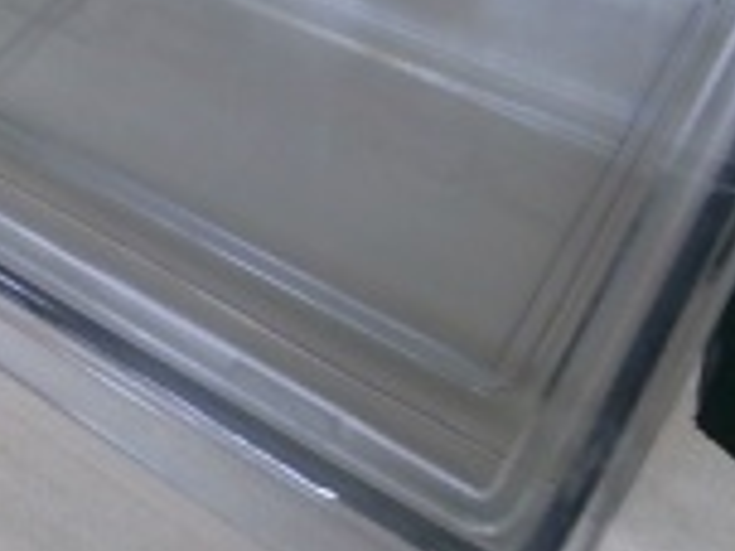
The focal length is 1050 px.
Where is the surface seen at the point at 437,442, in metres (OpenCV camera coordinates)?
(0.010, 0.025, 0.172)

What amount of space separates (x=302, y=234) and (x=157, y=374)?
100 mm

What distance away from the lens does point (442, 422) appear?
0.174 m

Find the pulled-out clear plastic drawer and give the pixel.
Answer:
(215, 142)

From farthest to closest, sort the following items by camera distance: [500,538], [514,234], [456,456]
[514,234]
[456,456]
[500,538]

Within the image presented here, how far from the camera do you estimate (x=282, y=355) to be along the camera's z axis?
7.03 inches

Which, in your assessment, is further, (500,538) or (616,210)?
(616,210)

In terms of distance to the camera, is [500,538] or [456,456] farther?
[456,456]

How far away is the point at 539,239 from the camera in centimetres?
19.2

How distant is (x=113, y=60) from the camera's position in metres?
0.210

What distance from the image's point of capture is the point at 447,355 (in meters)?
0.179

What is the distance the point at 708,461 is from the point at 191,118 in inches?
4.17

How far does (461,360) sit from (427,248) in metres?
0.022

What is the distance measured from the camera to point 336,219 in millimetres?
192

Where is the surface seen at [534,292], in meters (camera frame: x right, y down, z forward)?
(0.027, 0.002, 0.186)

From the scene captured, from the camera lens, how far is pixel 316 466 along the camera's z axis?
0.086 m

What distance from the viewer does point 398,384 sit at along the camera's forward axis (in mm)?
176
